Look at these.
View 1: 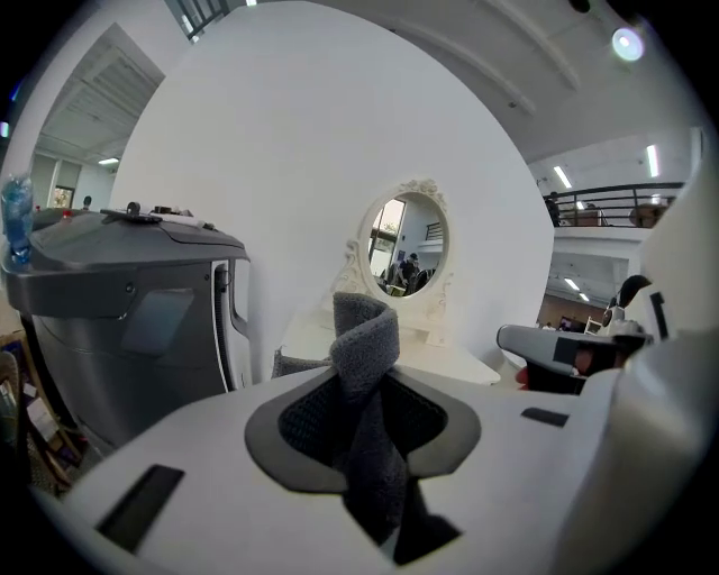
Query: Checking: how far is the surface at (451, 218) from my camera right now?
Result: Estimated at 86.0 cm.
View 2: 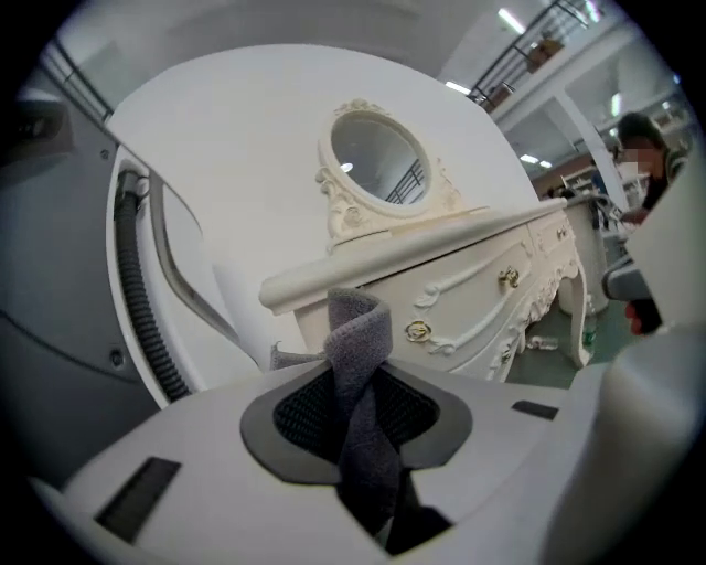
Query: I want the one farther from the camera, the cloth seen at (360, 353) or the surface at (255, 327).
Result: That's the surface at (255, 327).
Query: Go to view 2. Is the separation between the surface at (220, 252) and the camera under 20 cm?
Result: Nope.
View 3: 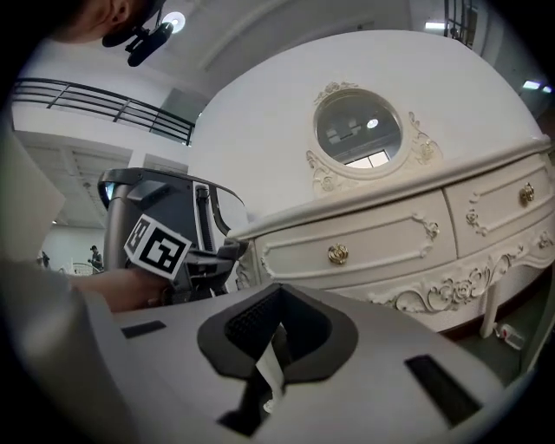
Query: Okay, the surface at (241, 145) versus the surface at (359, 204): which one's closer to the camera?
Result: Should be the surface at (359, 204).
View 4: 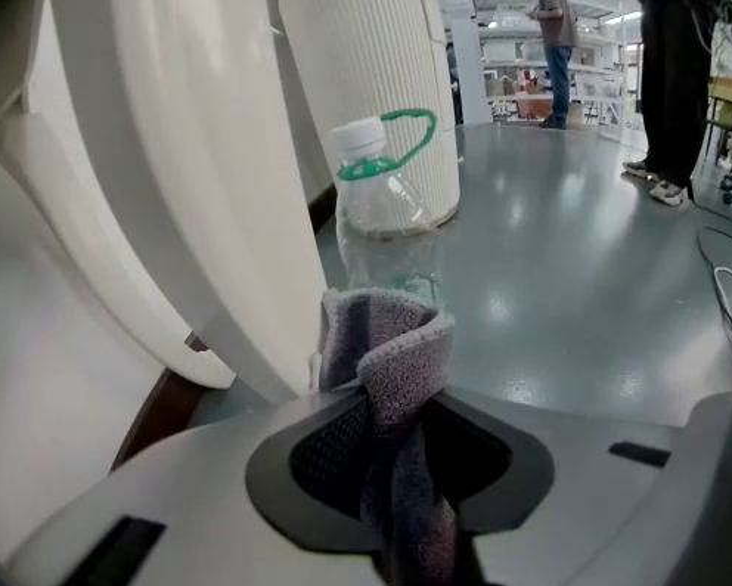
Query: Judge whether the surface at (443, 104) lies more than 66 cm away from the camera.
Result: Nope.
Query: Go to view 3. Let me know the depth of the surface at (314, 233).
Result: Estimated at 22.2 cm.
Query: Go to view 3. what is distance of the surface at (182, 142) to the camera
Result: Looks like 212.2 cm.
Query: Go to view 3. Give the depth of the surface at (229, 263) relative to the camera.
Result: Approximately 26.1 cm.
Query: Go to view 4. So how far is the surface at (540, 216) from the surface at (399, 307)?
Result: I'd say 65.9 cm.
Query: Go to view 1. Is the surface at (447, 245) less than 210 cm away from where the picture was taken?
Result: Yep.
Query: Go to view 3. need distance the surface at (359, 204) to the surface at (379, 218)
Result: Around 4.2 cm.
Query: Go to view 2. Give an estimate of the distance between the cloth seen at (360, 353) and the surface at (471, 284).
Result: My estimate is 15.5 cm.
